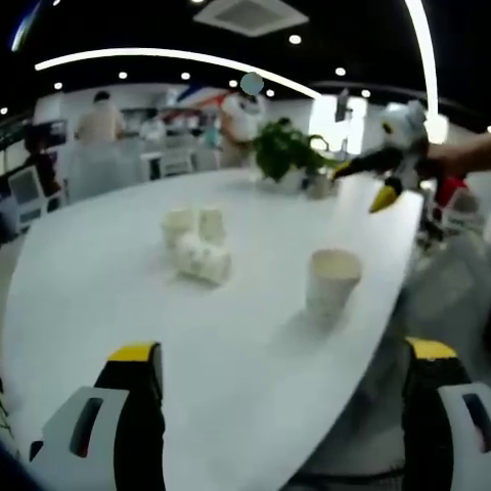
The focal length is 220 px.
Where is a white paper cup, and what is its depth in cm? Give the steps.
Location: (333, 268)
Edges: (331, 317), (337, 250)
Span in pixels = sqrt((337 - 331)**2 + (317 - 250)**2) = 67 px
True span ~ 9.3 cm
Distance from the camera = focal length * true span / span in pixels = 220 * 9.3 / 67 = 30.5 cm
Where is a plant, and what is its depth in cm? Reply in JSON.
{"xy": [281, 147], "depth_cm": 75.3}
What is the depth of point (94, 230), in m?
0.477
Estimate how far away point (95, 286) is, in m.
0.296
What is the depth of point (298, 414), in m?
0.182
